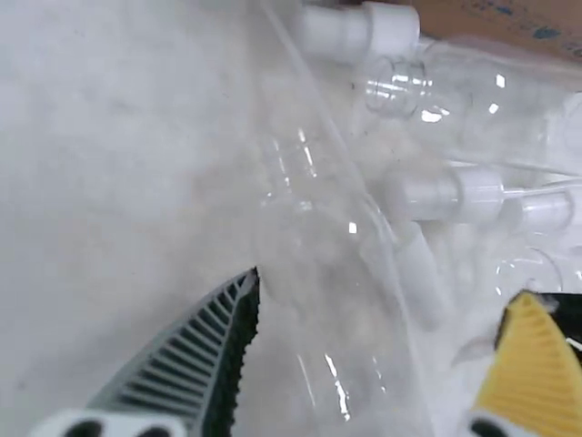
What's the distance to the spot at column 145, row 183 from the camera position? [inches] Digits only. 5.3
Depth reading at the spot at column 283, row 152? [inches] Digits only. 5.9
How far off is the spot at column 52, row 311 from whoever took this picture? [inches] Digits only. 4.9
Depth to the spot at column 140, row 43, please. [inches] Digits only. 5.4
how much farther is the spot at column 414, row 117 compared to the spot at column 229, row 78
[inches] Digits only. 1.0
